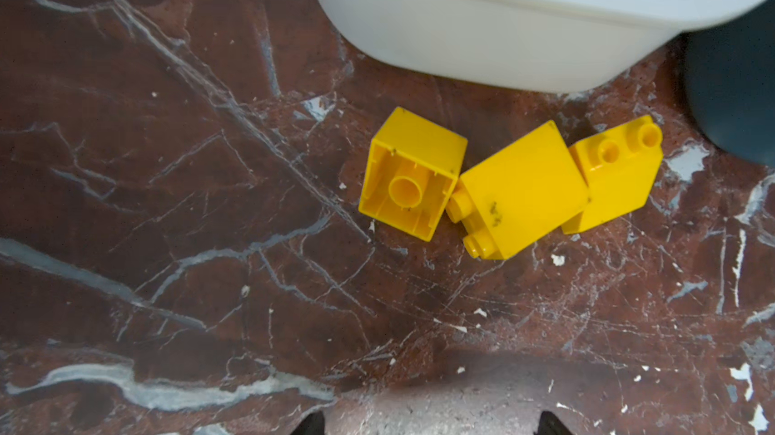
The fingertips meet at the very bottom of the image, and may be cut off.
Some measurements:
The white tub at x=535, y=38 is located 12 centimetres from the end effector's fingertips.
